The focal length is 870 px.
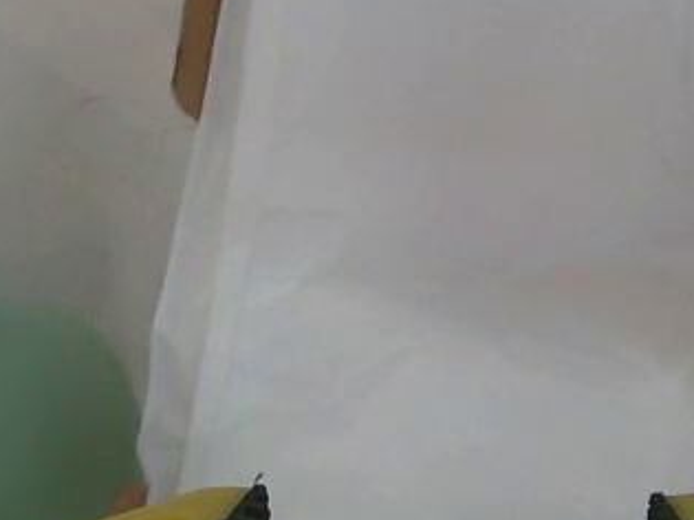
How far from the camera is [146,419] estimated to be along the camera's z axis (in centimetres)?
18.7

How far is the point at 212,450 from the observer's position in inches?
7.07

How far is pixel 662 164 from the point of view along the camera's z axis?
0.160 meters

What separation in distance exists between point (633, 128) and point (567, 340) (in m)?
0.043

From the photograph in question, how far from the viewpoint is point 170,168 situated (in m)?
0.256

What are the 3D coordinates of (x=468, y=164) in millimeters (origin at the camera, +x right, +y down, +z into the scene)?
(25, -19, 174)

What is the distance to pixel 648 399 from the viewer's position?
0.153 meters

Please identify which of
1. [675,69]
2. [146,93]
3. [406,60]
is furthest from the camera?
[146,93]

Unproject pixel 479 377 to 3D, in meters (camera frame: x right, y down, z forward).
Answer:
(0.025, 0.022, 0.165)

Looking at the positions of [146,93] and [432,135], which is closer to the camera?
[432,135]

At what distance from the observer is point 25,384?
0.653 ft

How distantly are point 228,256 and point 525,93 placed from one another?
2.84 inches

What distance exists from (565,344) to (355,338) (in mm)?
42

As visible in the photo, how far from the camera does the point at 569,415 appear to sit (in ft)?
0.516

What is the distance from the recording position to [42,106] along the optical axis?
27.9 cm

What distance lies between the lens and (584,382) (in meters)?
0.158

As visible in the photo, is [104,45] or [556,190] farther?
[104,45]

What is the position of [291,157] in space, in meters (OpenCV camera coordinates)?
(-0.012, -0.022, 0.189)

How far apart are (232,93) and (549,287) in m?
0.084

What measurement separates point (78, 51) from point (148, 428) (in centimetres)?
14.4

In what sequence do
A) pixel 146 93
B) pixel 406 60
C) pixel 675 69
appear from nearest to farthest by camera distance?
pixel 675 69, pixel 406 60, pixel 146 93

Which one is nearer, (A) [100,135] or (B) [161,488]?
(B) [161,488]

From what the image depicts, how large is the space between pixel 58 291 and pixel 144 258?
0.027 m
